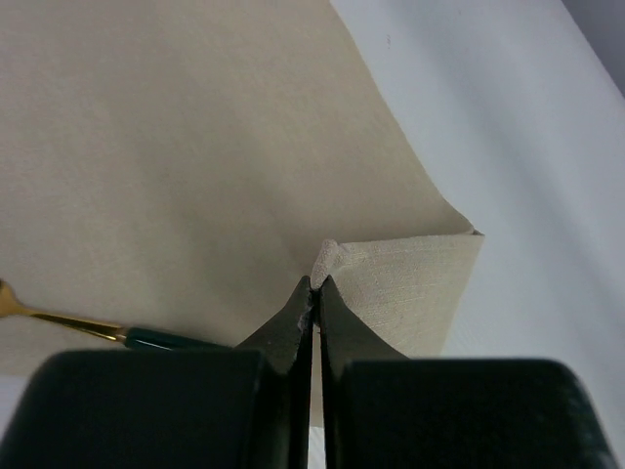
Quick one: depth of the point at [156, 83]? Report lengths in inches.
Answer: 9.2 in
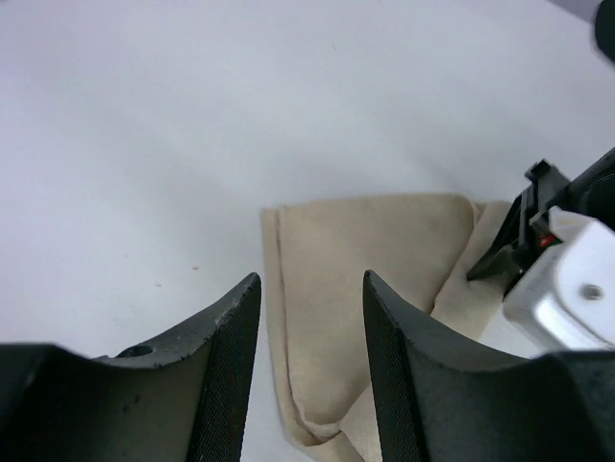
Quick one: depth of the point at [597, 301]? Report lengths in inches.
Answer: 5.0 in
